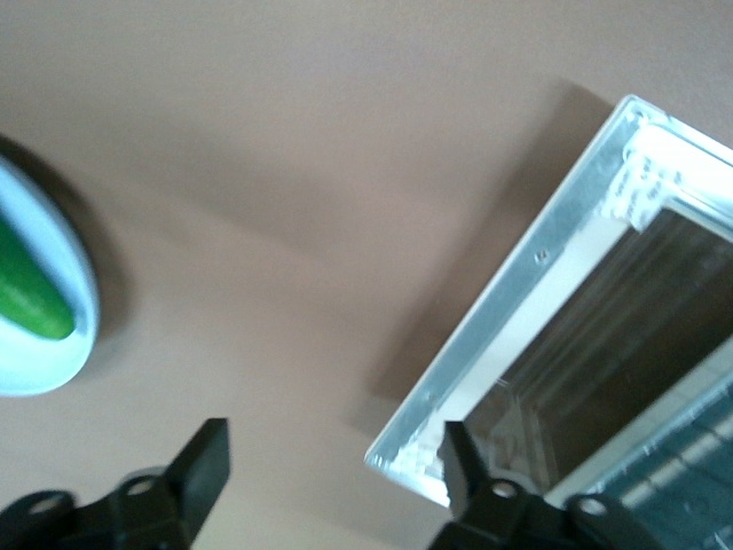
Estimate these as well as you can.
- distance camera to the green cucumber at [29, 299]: 31 centimetres
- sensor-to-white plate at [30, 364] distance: 36 centimetres
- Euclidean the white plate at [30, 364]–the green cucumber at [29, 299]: 9 centimetres
